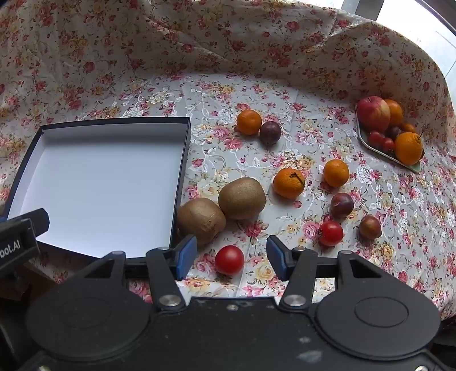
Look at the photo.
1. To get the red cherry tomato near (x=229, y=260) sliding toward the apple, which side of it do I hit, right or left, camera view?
left
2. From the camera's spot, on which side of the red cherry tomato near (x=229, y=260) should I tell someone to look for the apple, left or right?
right
